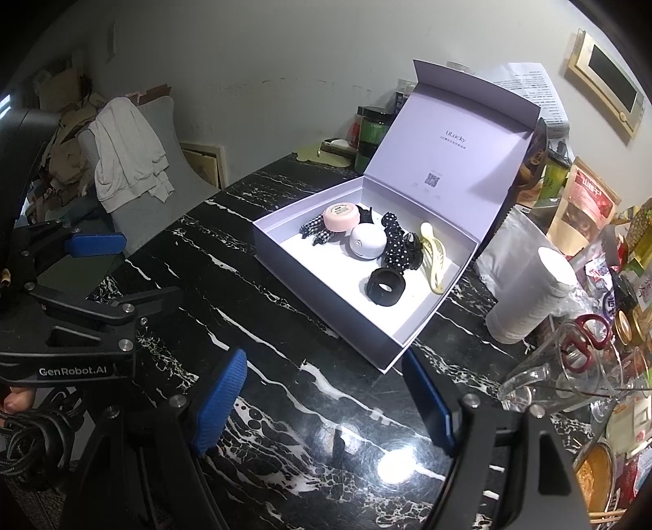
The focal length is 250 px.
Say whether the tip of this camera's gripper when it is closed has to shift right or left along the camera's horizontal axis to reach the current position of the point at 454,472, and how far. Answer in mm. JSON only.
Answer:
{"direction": "right", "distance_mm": 33}

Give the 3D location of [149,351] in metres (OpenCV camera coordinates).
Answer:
(-0.199, 0.079, 0.228)

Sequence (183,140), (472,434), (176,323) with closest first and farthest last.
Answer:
(472,434) → (176,323) → (183,140)

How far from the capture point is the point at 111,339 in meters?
0.075

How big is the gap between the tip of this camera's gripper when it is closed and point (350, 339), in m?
0.133

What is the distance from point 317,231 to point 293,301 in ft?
0.406

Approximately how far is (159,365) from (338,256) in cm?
26.7

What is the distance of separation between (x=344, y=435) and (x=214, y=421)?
163 mm

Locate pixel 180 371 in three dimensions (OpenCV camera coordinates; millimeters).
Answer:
(-151, 93, 220)

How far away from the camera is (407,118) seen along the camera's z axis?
1.134 feet

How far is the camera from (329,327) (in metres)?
0.274

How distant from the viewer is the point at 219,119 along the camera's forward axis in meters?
0.766

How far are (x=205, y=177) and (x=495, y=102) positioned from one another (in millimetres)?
1114

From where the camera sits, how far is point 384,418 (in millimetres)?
211

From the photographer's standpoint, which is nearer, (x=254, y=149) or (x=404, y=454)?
(x=404, y=454)

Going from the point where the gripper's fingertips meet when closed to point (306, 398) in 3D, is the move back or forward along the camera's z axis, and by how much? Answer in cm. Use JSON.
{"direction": "forward", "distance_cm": 9.1}

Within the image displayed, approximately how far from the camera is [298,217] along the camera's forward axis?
0.344m

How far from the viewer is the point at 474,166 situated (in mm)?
297

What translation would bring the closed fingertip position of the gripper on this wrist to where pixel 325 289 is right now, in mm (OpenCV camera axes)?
(0, -30, 114)

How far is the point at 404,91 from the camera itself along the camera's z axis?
372mm

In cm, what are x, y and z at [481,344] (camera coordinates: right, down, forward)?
(20.3, 8.0, 26.9)

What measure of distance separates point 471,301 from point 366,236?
0.179m

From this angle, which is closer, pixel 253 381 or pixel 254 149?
pixel 253 381

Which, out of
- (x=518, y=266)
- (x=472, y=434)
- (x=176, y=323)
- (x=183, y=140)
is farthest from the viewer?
(x=183, y=140)

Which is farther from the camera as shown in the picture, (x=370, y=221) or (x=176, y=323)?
(x=370, y=221)

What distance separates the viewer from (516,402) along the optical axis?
0.193 meters

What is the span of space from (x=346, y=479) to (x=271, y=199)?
432mm
